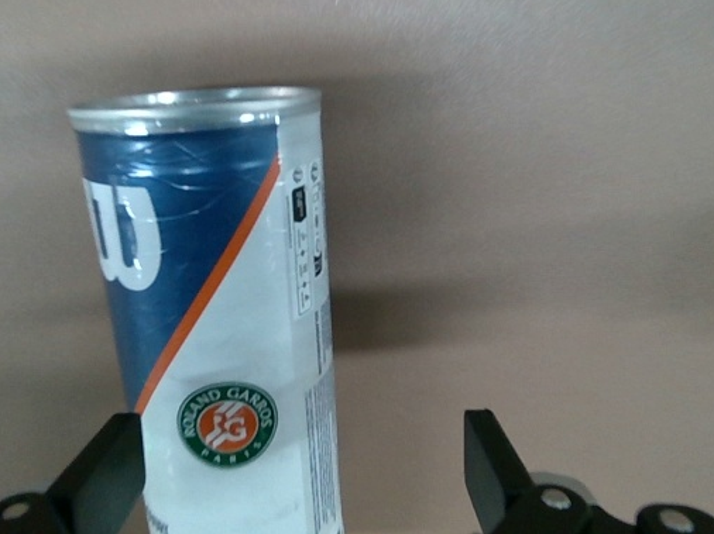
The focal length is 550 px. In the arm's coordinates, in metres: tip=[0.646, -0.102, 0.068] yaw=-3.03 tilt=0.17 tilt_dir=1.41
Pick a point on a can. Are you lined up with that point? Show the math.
Can: pixel (233, 347)
Where the gripper would land: (308, 395)
Offset right in the picture ≈ -0.021 m
Offset up in the picture ≈ 0.023 m
Picture right, in the arm's axes = (cos(yaw), sin(yaw)) = (cos(-3.03), sin(-3.03)) = (-0.994, -0.111)
Picture up, in the arm's axes = (-sin(yaw), cos(yaw)) = (0.111, -0.994)
Move = offset right × picture right + offset up × picture up = -0.021 × (-0.994, -0.111) + 0.023 × (0.111, -0.994) = (0.023, -0.021) m
New position = tip + move = (0.646, -0.102) + (0.023, -0.021) = (0.669, -0.123) m
Distance to move = √(0.023² + (-0.021)²) = 0.031 m
Lined up (within 0.02 m)? 0.031 ≥ 0.02, so no
